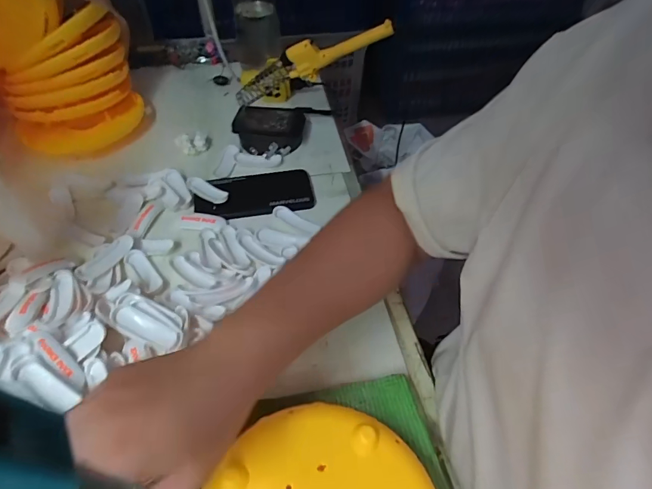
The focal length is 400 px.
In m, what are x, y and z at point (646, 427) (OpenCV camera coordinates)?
(0.151, 0.086, 0.187)

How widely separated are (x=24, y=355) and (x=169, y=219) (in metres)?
0.222

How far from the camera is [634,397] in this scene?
0.190 m

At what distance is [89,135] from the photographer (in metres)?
0.621

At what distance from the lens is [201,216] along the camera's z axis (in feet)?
1.684

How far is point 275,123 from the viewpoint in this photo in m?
0.607

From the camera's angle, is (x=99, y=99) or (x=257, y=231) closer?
(x=257, y=231)

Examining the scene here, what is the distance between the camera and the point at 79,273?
1.436ft

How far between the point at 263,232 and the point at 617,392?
15.10 inches

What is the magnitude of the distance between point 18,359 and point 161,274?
0.509 feet

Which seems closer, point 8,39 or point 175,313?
point 175,313

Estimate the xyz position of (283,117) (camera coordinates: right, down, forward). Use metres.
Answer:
(-0.067, -0.196, 0.616)

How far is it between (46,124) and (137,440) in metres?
0.573

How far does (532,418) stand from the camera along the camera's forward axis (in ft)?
0.814

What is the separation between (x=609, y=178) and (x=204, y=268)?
38.2 centimetres

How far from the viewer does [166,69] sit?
2.458 feet

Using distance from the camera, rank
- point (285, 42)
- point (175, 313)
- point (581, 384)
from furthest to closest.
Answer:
point (285, 42), point (175, 313), point (581, 384)

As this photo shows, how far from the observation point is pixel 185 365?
0.268 m

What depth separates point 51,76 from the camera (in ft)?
1.858

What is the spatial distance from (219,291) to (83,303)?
0.140 meters

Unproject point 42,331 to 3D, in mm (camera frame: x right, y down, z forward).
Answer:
(-265, 82, 373)

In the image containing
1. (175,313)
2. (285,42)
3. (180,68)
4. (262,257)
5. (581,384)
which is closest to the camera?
(581,384)
